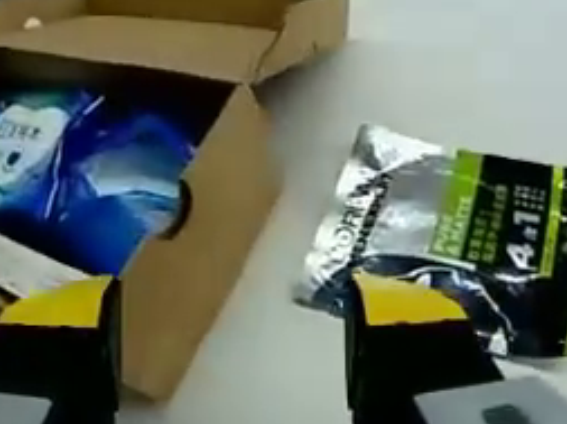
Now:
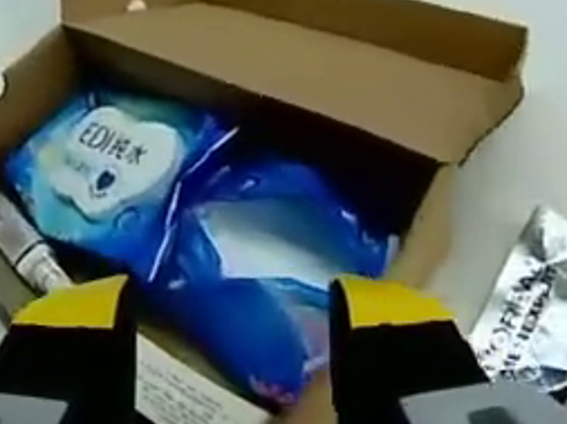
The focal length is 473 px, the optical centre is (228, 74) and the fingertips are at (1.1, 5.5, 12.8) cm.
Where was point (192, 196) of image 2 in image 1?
[76, 154]
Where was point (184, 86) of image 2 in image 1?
[66, 74]
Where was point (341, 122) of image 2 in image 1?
[173, 71]
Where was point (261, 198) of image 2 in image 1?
[126, 145]
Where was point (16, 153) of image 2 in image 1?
out of view
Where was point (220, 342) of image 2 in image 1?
[91, 250]
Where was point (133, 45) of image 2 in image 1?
[25, 48]
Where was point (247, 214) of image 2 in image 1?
[115, 158]
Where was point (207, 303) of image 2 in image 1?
[84, 226]
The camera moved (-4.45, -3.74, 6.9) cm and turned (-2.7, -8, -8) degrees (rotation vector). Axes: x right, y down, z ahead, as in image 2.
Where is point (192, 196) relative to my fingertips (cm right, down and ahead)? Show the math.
In image 1: (76, 154)
Lens distortion: small
Corrected for the turn = (76, 154) rotated by (2.7, 8, 8) degrees = (139, 112)
Parallax in y = 112 - 196 = -84 px
Pixels from centre = 112 - 74 = 38 px
Depth = (focal length * move down - pixels from centre * move ahead) / parallax = (473 * (-3.74) - 38 * 6.9) / (-84) = (-1769.02 - 262.2) / (-84) = -2031.22 / (-84) = 24.2 cm
Right of the camera ≈ -1.9 cm
Down from the camera ≈ 6.4 cm
Offset = (right, down, depth) - fingertips = (-1.9, 6.4, 24.2) - (1.1, 5.5, 12.8) = (-3.0, 0.9, 11.4) cm
If I closed now, would that point be between the fingertips? no
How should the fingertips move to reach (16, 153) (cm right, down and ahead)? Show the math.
In image 1: out of view, so can't triangulate
Estimated depth ≈ 33.0 cm
Right of the camera ≈ -16.0 cm
Down from the camera ≈ 6.0 cm
Offset = (right, down, depth) - fingertips = (-16.0, 6.0, 33.0) - (1.1, 5.5, 12.8) = (-17.1, 0.5, 20.2) cm
If I closed now, would that point be between the fingertips? no
